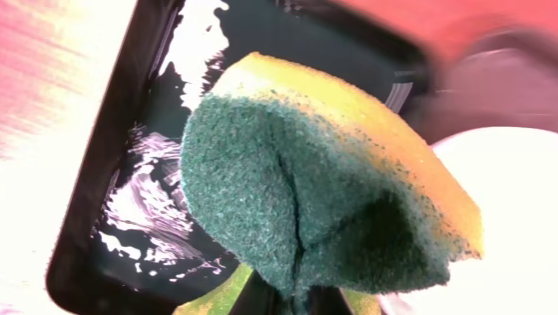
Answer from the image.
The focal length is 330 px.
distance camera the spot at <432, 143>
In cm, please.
Roughly 23.5 centimetres.

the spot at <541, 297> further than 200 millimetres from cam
Yes.

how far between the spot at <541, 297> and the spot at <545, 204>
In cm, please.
About 8.1 centimetres.

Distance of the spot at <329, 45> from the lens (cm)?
22.4 centimetres.

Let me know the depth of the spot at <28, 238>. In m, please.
Around 0.270 metres.

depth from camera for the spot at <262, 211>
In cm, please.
About 7.2 centimetres from the camera.

